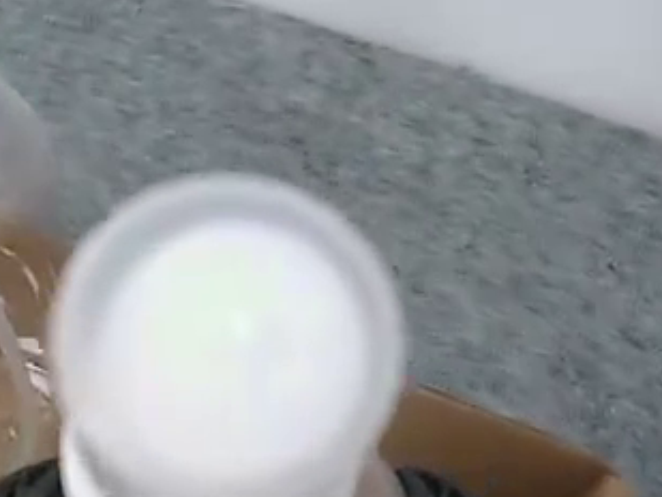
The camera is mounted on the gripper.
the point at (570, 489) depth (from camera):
16.5 centimetres
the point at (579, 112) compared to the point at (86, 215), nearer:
the point at (86, 215)
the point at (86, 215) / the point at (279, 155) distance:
5.6 centimetres
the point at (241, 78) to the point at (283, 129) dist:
2.3 centimetres
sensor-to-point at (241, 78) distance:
28.3 centimetres
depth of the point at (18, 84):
26.8 centimetres
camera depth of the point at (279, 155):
26.5 centimetres
